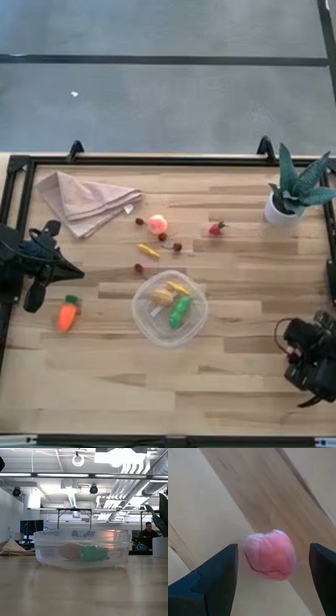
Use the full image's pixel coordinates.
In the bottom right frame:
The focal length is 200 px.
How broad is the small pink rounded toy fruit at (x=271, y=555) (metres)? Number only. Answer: 0.030
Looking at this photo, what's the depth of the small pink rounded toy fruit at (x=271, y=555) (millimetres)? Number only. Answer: 116
